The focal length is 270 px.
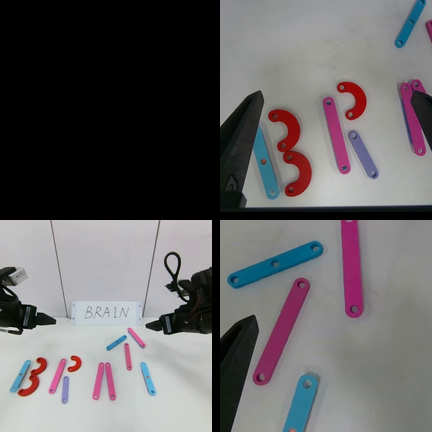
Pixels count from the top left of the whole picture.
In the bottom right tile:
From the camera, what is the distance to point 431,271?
306 mm

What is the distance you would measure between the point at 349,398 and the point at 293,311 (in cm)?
11.3

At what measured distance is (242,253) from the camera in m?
0.330

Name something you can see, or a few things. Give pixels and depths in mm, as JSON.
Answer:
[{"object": "loose strips", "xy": [282, 330], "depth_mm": 295}]

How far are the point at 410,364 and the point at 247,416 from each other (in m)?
0.182

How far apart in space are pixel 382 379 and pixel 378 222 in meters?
0.191

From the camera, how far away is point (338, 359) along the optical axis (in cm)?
28.9

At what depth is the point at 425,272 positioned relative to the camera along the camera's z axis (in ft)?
1.004

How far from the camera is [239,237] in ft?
1.101

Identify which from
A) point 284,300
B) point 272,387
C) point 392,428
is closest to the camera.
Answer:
point 392,428

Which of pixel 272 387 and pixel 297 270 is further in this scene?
pixel 297 270

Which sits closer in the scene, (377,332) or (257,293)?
(377,332)

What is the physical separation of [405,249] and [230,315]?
22.0 cm

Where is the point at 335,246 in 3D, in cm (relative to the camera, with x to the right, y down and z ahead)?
(1.2, -9.6, 32.3)

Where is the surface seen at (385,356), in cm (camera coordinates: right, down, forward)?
(6.5, 3.3, 28.6)

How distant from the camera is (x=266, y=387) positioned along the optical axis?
0.942 ft

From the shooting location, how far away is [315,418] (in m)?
0.275

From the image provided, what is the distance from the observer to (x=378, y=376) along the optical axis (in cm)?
28.1
